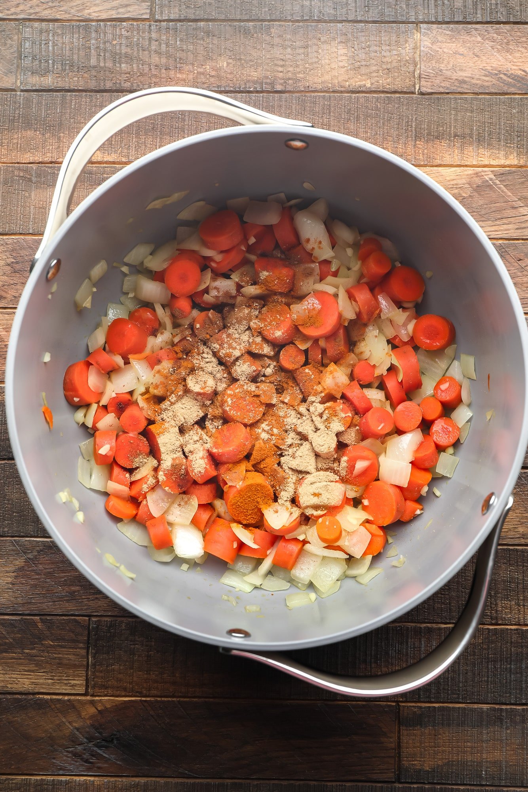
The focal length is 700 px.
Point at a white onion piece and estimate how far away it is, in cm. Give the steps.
Pixel: (313, 235)
Endpoints: (300, 211), (327, 258)
Size in the image = √((327 − 300)² + (258 − 211)²) = 54 px
Actual size ≈ 3.2 cm
Depth = focal length × actual size ÷ size in the image = 700 × 3.2 ÷ 54 = 41.5 cm
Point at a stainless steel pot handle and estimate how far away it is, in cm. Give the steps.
Pixel: (414, 669)
Endpoints: (317, 686), (486, 598)
Size in the image = √((486 − 317)² + (686 − 598)²) = 191 px
Actual size ≈ 9.7 cm
Depth = focal length × actual size ÷ size in the image = 700 × 9.7 ÷ 191 = 35.5 cm
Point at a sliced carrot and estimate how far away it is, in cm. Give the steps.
Pixel: (248, 499)
Endpoints: (236, 520), (263, 476)
Size in the image = √((263 − 236)² + (520 − 476)²) = 52 px
Actual size ≈ 3.0 cm
Depth = focal length × actual size ÷ size in the image = 700 × 3.0 ÷ 52 = 40.4 cm
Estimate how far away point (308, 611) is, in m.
0.393
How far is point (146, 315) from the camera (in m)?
0.423
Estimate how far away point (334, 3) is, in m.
0.444
